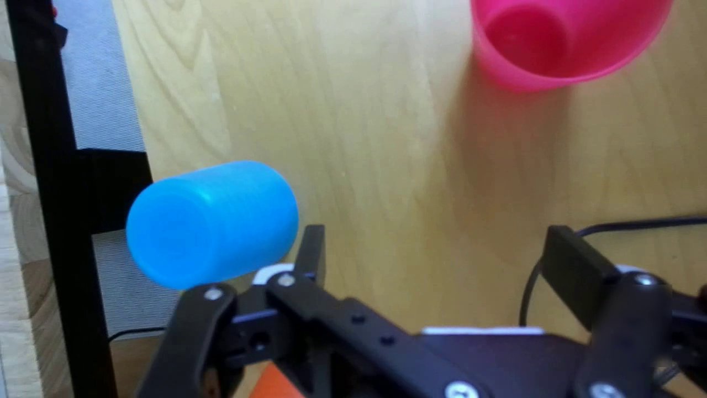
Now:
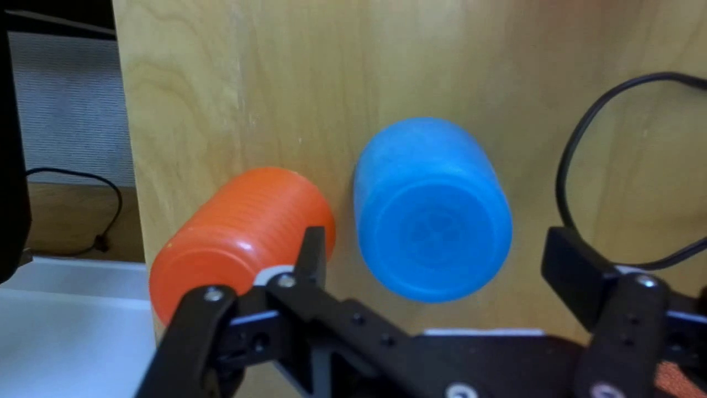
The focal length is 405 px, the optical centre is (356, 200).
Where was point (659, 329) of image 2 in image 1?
on the gripper
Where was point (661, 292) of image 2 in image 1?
on the gripper
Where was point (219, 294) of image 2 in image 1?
on the gripper
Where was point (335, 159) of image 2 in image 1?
hidden
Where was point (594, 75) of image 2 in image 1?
[536, 232]
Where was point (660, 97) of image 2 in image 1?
[598, 239]
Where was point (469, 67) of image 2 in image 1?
[435, 244]
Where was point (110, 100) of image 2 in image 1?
hidden
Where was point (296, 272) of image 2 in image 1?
on the gripper
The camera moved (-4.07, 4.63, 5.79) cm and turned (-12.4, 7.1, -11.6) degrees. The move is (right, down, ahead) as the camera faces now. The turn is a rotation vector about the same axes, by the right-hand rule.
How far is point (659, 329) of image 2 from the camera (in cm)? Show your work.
In image 1: it moves with the camera, so can't triangulate
Estimated depth ≈ 8.9 cm
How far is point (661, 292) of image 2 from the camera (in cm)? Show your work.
In image 1: it moves with the camera, so can't triangulate
Estimated depth ≈ 11.0 cm
